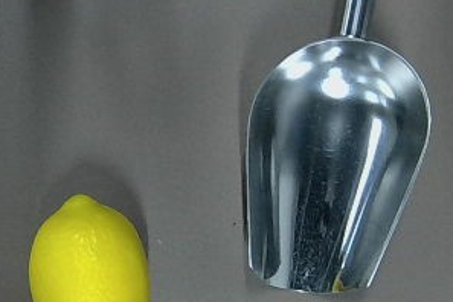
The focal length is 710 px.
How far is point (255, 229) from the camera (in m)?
0.409
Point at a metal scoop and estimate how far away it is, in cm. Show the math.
Position in the image: (339, 115)
Edge pixels: (290, 55), (427, 104)
Size in pixels = √((427 - 290)² + (104 - 55)²) = 145 px
Physical size ≈ 7.7 cm
Distance = focal length · physical size / size in pixels = 710 · 7.7 / 145 = 37.7 cm
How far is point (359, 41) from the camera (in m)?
0.369
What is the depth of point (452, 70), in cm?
41.6
